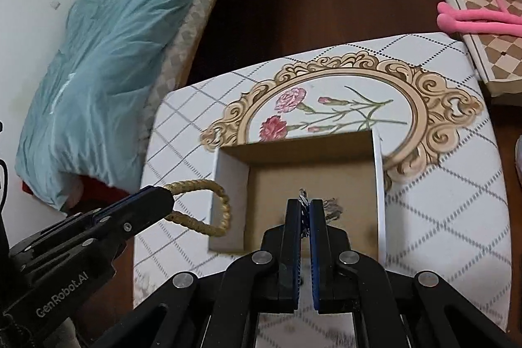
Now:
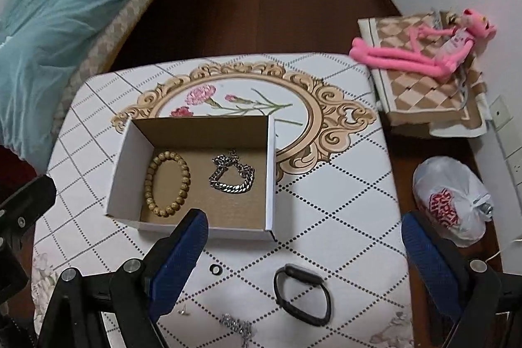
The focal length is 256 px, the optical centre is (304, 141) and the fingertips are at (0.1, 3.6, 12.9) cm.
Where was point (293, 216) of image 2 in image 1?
[404, 229]
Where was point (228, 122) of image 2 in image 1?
[328, 139]
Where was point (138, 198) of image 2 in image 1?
[239, 221]
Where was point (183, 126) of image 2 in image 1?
[278, 146]
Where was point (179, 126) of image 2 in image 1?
[274, 147]
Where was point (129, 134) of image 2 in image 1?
[220, 160]
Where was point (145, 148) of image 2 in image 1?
[240, 172]
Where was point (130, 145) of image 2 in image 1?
[223, 172]
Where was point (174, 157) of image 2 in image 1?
[273, 175]
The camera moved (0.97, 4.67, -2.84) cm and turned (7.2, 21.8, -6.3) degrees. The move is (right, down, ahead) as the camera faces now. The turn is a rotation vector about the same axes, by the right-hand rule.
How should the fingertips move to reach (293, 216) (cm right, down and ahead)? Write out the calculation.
Match in image 1: (404, 229)
Lens distortion: too large to triangulate
Depth by eye ≈ 28.1 cm
Right of the camera ≈ -1.3 cm
Down from the camera ≈ 8.5 cm
From the fingertips = (right, down, depth) - fingertips = (-1.3, 8.5, 28.1) - (0.1, 3.6, 12.9) = (-1.4, 4.9, 15.2) cm
Between the fingers? no
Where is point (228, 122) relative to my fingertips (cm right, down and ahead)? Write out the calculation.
Match in image 1: (328, 139)
Lens distortion: small
Corrected for the turn = (328, 139) rotated by (-7.2, -21.8, 6.3) degrees = (227, 169)
Disparity in y = 169 - 122 = 47 px
Pixels from centre = 169 - 141 = 28 px
Depth = (focal length * move down - pixels from centre * move ahead) / disparity = (256 * 4.67 - 28 * (-2.84)) / 47 = (1195.52 - (-79.52)) / 47 = 1275.04 / 47 = 27.1 cm
Right of the camera ≈ -8.3 cm
Down from the camera ≈ -2.1 cm
From the fingertips = (right, down, depth) - fingertips = (-8.3, -2.1, 27.1) - (0.1, 3.6, 12.9) = (-8.4, -5.7, 14.2) cm
Between the fingers? no
